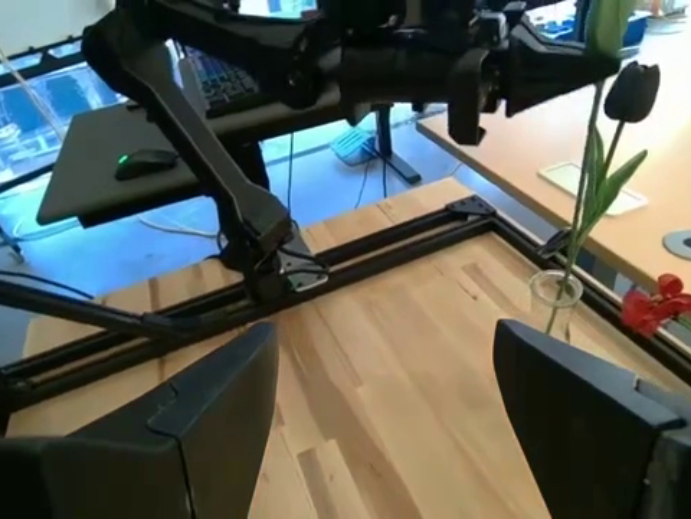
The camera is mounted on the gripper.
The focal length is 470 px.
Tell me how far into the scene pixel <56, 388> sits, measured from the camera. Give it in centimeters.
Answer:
59.5 centimeters
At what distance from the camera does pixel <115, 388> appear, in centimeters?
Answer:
59.3 centimeters
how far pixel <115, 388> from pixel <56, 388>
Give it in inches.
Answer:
3.0 inches
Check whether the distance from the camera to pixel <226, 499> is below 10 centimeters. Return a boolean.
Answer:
True
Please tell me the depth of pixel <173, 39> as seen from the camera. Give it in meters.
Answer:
0.471 meters
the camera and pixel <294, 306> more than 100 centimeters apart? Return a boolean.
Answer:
False
